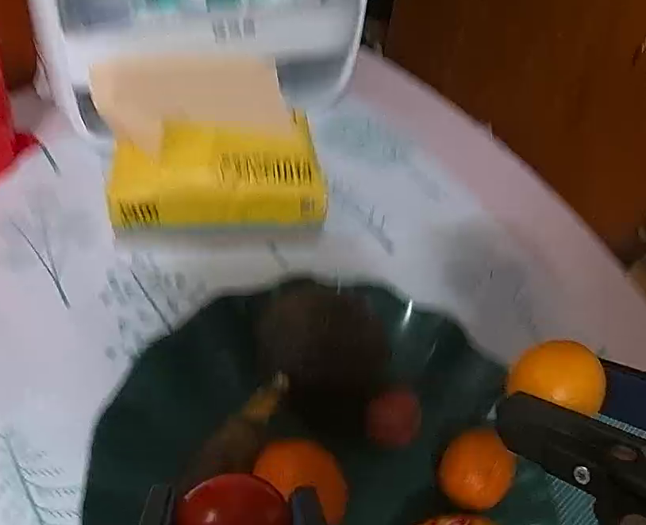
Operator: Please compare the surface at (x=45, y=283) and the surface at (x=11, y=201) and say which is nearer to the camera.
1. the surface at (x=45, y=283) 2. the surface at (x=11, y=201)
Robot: 1
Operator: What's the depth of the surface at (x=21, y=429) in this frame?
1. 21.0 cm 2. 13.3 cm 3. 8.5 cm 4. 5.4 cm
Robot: 1
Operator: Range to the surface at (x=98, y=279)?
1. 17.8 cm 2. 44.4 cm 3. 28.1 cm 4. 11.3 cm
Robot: 3
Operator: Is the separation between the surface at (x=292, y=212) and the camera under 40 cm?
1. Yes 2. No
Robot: 1
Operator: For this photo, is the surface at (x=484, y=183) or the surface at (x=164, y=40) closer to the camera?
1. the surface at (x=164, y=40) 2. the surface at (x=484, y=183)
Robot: 1
